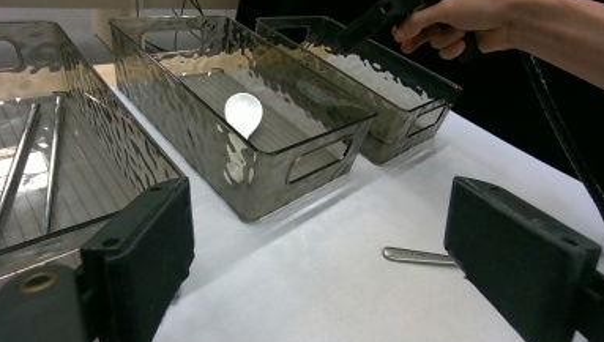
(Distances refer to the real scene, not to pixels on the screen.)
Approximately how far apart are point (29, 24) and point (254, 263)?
0.295 meters

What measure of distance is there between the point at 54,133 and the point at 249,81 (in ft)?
0.774

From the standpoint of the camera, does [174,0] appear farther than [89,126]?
Yes

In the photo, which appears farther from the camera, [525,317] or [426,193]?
[426,193]

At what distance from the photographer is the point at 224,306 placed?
229 millimetres

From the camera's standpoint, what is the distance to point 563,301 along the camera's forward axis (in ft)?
0.218

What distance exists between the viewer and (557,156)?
778 millimetres

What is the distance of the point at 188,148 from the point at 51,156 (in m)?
0.112

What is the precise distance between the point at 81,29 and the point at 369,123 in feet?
5.320

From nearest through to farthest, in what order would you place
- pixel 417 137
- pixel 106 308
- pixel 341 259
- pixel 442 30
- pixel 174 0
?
pixel 106 308 < pixel 341 259 < pixel 442 30 < pixel 417 137 < pixel 174 0

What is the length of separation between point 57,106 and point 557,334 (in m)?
0.407

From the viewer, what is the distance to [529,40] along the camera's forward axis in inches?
12.52

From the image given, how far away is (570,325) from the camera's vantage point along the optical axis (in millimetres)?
68

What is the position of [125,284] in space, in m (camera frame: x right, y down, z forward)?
(-0.033, 0.021, 0.062)

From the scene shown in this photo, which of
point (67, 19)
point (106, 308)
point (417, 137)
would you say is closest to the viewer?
point (106, 308)

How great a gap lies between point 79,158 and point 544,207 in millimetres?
519

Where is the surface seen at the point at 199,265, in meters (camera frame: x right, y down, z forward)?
(-0.075, 0.069, 0.247)

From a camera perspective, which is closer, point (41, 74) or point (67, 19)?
point (41, 74)

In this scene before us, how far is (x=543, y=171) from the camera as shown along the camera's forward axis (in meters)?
0.508

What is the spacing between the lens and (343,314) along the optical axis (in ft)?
0.811

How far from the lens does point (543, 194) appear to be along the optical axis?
0.456m

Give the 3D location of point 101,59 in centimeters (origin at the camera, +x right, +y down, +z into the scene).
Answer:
(-89.5, -50.0, 149.8)

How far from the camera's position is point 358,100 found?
0.350m
